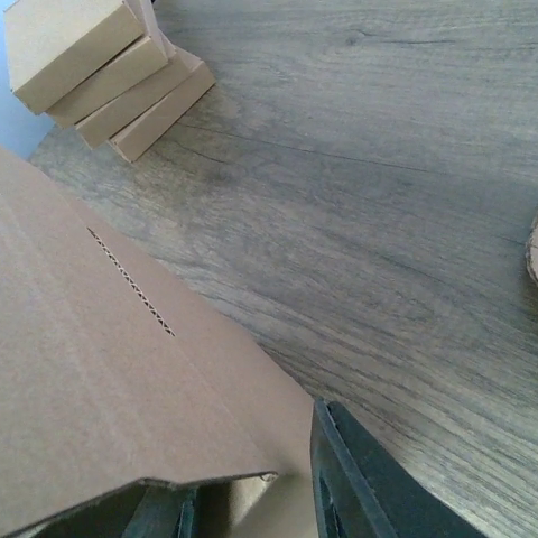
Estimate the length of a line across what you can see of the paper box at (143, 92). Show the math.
True size ≈ 14.8 cm
Edges: (83, 138), (192, 56)
Size in pixels = sqrt((192 - 83)^2 + (138 - 56)^2) = 136 px
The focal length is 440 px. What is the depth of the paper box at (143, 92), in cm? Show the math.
Distance from the camera = focal length * true size / size in pixels = 440 * 14.8 / 136 = 47.9 cm
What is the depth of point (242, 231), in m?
0.379
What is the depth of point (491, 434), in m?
0.237
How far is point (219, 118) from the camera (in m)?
0.464
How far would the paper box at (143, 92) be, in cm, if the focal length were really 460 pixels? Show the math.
Distance from the camera = focal length * true size / size in pixels = 460 * 14.8 / 136 = 50.1 cm
